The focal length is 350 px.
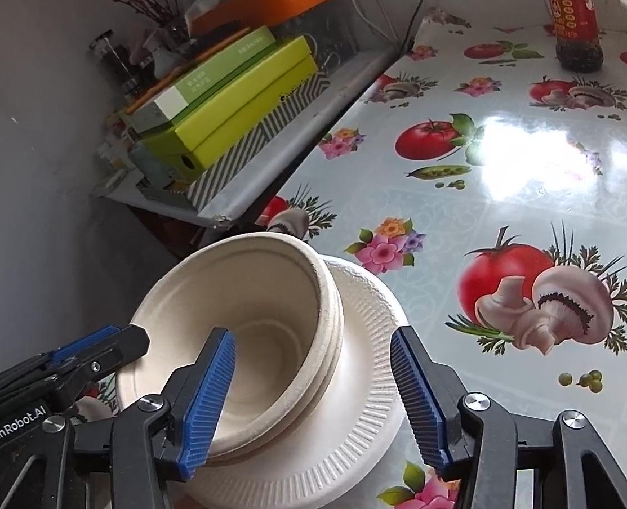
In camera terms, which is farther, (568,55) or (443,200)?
(568,55)

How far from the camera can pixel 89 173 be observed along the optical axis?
85.0cm

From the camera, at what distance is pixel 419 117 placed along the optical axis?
0.350 meters

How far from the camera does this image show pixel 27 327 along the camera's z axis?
782 mm

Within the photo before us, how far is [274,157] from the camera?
1.488 feet

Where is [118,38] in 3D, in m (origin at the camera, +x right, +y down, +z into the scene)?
(-0.576, -0.633, 0.755)

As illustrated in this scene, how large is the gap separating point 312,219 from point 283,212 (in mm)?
44

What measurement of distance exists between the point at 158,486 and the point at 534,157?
30.9cm

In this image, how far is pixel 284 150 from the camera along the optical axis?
0.457m

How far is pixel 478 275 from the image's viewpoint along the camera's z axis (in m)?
0.202

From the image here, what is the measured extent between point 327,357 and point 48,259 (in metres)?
1.037

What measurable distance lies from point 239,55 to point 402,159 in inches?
13.01

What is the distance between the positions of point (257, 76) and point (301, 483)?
1.601 ft

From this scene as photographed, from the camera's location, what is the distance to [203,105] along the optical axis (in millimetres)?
419

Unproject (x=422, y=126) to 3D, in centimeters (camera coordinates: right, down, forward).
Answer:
(11.5, -13.4, 33.5)

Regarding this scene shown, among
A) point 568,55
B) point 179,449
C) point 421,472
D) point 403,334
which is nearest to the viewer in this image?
point 179,449

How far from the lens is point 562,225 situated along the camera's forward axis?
190 mm

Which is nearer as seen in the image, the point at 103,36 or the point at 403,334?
the point at 403,334

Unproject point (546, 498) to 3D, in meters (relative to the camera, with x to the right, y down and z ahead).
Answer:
(0.054, 0.057, 0.051)

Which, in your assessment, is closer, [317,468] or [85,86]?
[317,468]

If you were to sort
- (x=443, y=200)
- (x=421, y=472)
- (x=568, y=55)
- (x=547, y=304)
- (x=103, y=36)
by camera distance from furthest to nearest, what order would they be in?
(x=103, y=36) → (x=568, y=55) → (x=443, y=200) → (x=547, y=304) → (x=421, y=472)

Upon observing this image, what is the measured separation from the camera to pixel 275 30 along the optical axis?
497 mm

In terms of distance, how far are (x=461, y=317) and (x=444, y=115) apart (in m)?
0.240
